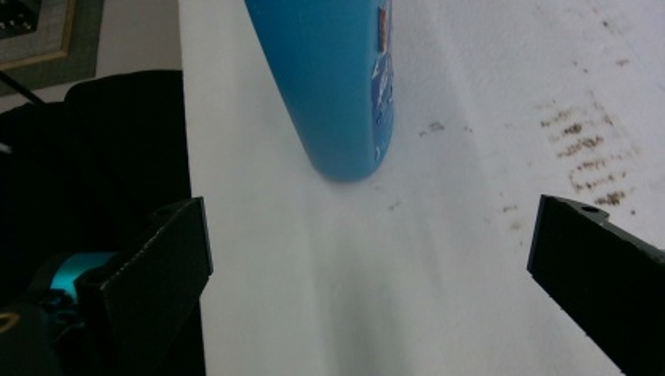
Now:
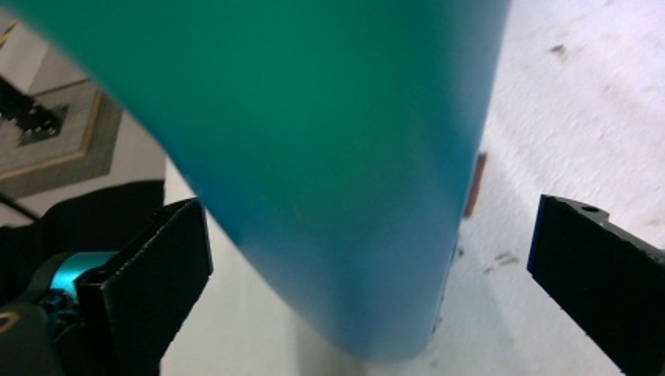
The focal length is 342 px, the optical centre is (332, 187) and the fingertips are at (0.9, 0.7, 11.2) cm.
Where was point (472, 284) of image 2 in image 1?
[410, 141]
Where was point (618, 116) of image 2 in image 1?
[540, 30]
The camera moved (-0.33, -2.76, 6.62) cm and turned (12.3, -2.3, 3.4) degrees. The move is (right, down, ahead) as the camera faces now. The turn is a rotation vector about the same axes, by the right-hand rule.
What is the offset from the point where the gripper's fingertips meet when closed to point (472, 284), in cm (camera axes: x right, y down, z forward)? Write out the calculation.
In image 1: (410, 141)
Lens distortion: small
Corrected for the turn = (410, 141) rotated by (-12.3, 2.3, -3.4) degrees = (423, 210)
Shift in y = 210 - 284 = -74 px
Pixels from centre = 210 - 187 = 23 px
Depth = (focal length * move down - pixels from centre * move ahead) / shift = (342 * (-2.76) - 23 * 6.62) / (-74) = (-943.92 - 152.26) / (-74) = -1096.18 / (-74) = 14.8 cm
Right of the camera = (x - centre x) * depth / focal length = (472 - 332) * 14.8 / 342 = 6.1 cm
Down from the camera = (y - centre y) * depth / focal length = (284 - 187) * 14.8 / 342 = 4.2 cm
From the fingertips = (right, down, depth) - fingertips = (6.1, 4.2, 14.8) - (0.9, 0.7, 11.2) = (5.2, 3.5, 3.6) cm
Between the fingers? no
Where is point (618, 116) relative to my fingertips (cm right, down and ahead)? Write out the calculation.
In image 1: (540, 30)
Lens distortion: small
Corrected for the turn = (540, 30) rotated by (-12.3, 2.3, -3.4) degrees = (536, 98)
Shift in x = 536 - 618 = -82 px
Pixels from centre = 536 - 332 = 204 px
Depth = (focal length * move right - pixels from centre * move ahead) / shift = (342 * (-0.33) - 204 * 6.62) / (-82) = (-112.86 - 1350.48) / (-82) = -1463.34 / (-82) = 17.8 cm
Right of the camera ~ 15.1 cm
Down from the camera ~ -3.7 cm
From the fingertips = (right, down, depth) - fingertips = (15.1, -3.7, 17.8) - (0.9, 0.7, 11.2) = (14.2, -4.4, 6.6) cm
Between the fingers? no
